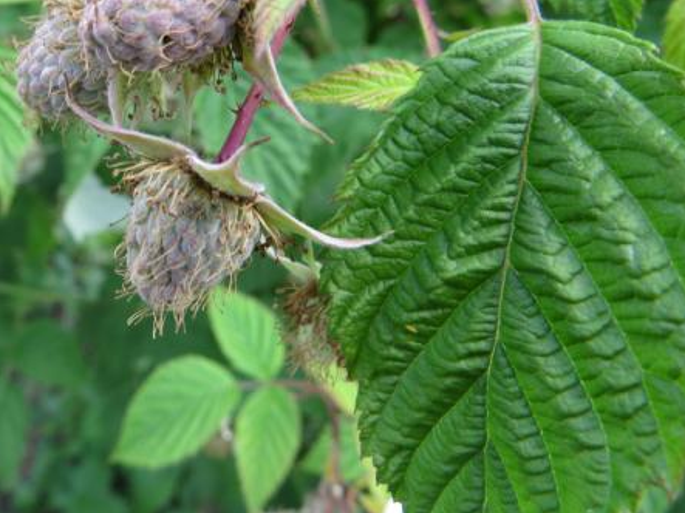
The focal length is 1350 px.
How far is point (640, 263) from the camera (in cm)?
11.3
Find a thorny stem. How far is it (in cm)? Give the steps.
Pixel: (251, 104)
Edges: (221, 163), (291, 19)
Apparent span = √((291 − 221)² + (163 − 19)²) = 160 px
Physical span ≈ 1.4 cm
Distance from the camera = focal length × physical span ÷ apparent span = 1350 × 1.4 ÷ 160 = 11.8 cm
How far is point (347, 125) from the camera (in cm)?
22.0
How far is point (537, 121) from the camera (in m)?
0.120
